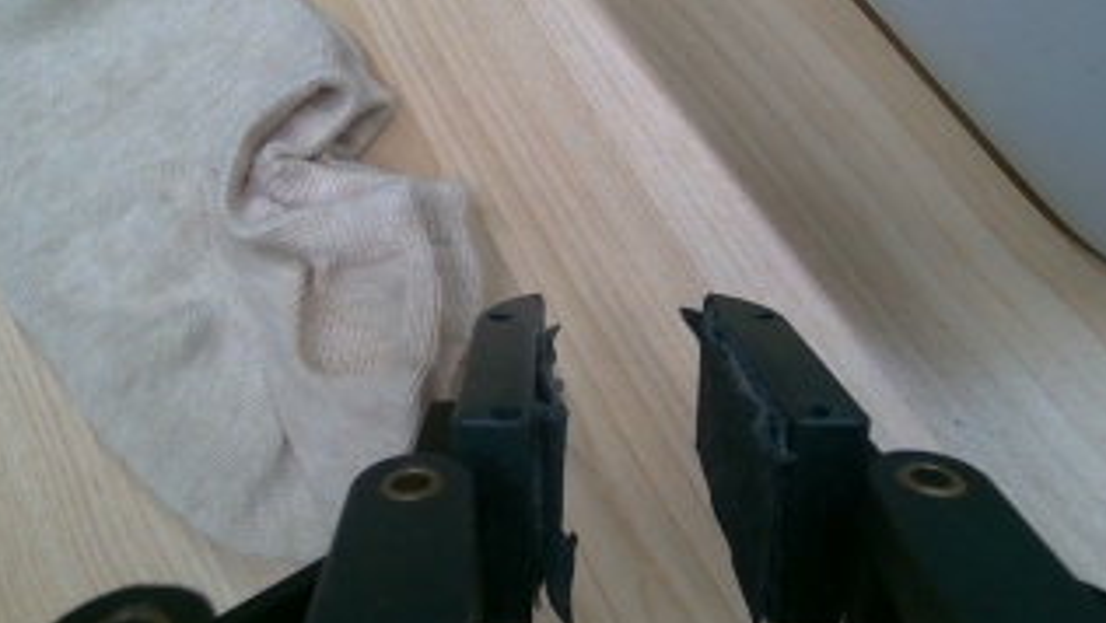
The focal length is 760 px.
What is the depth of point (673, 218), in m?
0.15
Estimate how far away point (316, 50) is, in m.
0.17
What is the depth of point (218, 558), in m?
0.14
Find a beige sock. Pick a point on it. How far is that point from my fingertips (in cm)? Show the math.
Where the fingertips would meet: pixel (618, 348), depth ≈ 11.2 cm
Beige sock: pixel (236, 274), depth ≈ 15.6 cm
Ahead = object depth − fingertip depth = 15.6 − 11.2 = 4.4 cm
Right of the fingertips ≈ -7.5 cm
Down from the fingertips ≈ -1.3 cm
Distance = √(ahead² + right² + down²) = √(4.4² + (-7.5)² + (-1.3)²) = 8.8 cm
